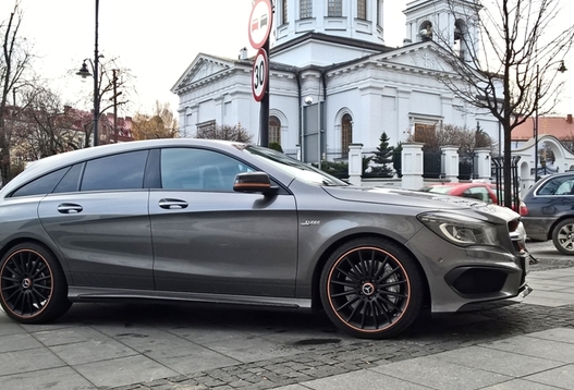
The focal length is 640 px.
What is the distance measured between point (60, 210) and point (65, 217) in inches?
3.9

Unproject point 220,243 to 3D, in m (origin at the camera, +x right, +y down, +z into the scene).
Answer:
(-0.55, 0.40, 5.27)

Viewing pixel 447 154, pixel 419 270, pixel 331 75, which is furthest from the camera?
pixel 331 75

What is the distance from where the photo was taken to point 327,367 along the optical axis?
4.16 meters

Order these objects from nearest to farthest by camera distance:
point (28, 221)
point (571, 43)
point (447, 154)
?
point (28, 221) < point (571, 43) < point (447, 154)

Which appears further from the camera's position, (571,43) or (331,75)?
(331,75)

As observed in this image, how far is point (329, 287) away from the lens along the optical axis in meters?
4.97

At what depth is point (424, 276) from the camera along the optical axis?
4811mm

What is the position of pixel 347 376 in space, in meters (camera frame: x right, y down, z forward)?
(0.38, 1.13, 3.95)

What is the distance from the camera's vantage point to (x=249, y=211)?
5.20 meters

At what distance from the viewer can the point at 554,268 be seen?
389 inches

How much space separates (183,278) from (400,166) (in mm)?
28294

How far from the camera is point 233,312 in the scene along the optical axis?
6.27 m

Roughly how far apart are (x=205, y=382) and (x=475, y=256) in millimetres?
2219

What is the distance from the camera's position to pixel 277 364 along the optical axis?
14.1 feet

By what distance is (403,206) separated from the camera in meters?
4.89

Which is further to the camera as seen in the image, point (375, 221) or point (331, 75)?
point (331, 75)

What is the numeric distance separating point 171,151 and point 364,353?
2.51 meters

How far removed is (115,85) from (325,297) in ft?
113

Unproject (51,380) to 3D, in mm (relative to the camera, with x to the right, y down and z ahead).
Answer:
(-1499, 1184, 4099)

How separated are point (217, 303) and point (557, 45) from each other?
41.0 ft

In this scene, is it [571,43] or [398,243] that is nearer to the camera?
[398,243]

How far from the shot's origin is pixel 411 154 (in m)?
30.8
